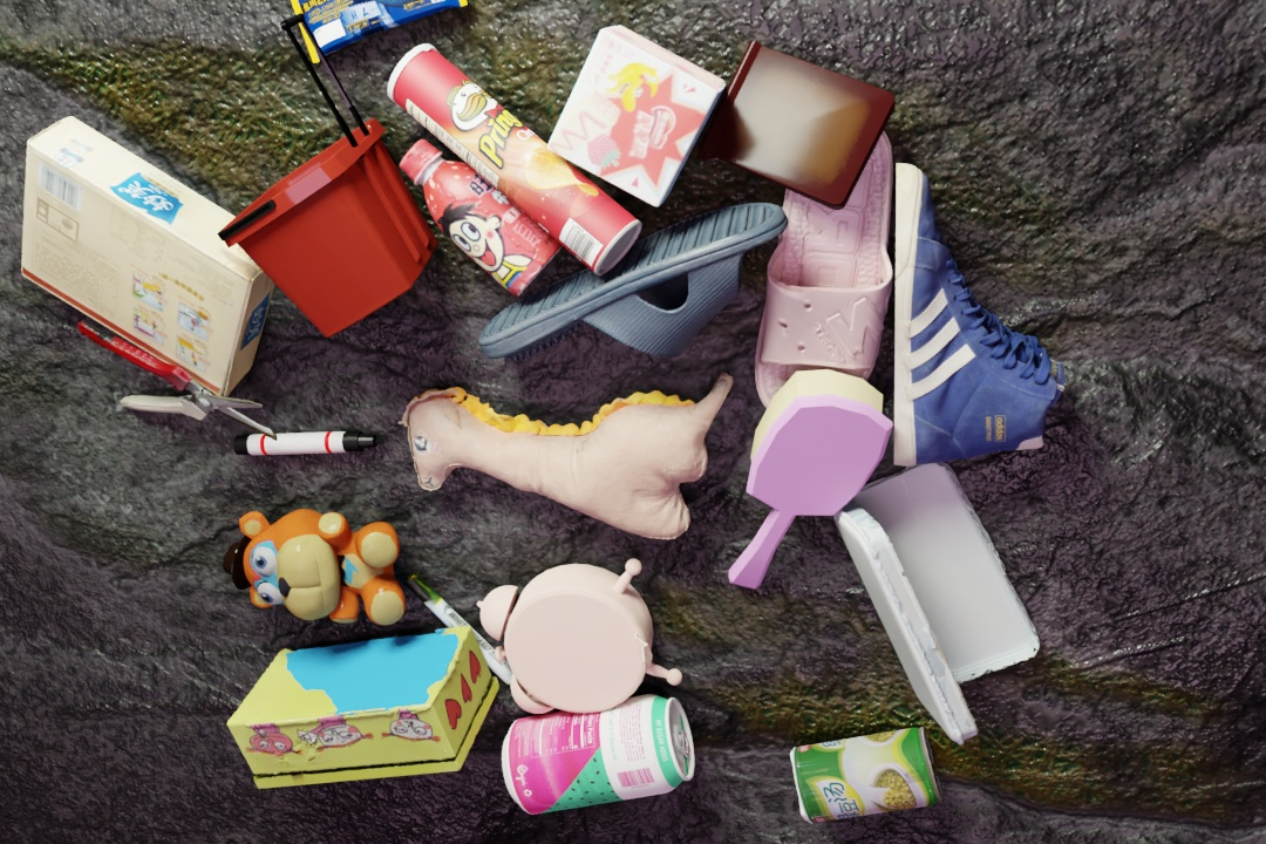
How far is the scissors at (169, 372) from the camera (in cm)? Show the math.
Opposite edges: (78, 322), (260, 409)
Actual size across the view ≈ 17.8 cm
Apparent size = √((260 − 78)² + (409 − 322)²) = 202 px
Focal length ≈ 1080 px
Depth = focal length × actual size / apparent size = 1080 × 17.8 / 202 = 95.2 cm
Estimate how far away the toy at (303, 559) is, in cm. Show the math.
Opposite edges: (223, 559), (393, 570)
Actual size across the view ≈ 15.7 cm
Apparent size = √((393 − 223)² + (570 − 559)²) = 170 px
Depth = focal length × actual size / apparent size = 1080 × 15.7 / 170 = 99.7 cm
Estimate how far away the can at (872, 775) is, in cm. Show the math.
Opposite edges: (795, 788), (932, 766)
Actual size across the view ≈ 12.4 cm
Apparent size = √((932 − 795)² + (788 − 766)²) = 139 px
Depth = focal length × actual size / apparent size = 1080 × 12.4 / 139 = 96.3 cm
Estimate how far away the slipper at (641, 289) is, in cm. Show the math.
Opposite edges: (489, 357), (783, 211)
Actual size across the view ≈ 25.5 cm
Apparent size = √((783 − 489)² + (357 − 211)²) = 328 px
Depth = focal length × actual size / apparent size = 1080 × 25.5 / 328 = 84.0 cm
